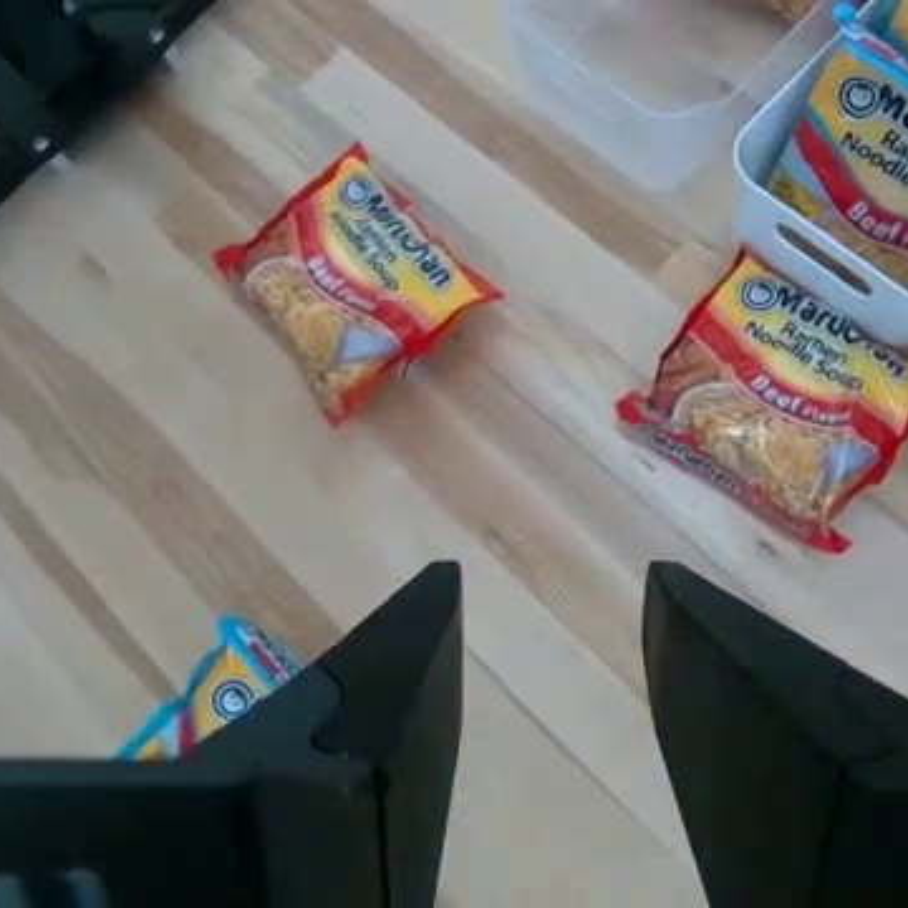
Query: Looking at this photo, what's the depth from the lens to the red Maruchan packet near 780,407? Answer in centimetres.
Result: 41
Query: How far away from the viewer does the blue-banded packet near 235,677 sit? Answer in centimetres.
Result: 40
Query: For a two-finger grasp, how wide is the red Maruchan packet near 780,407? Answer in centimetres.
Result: 12
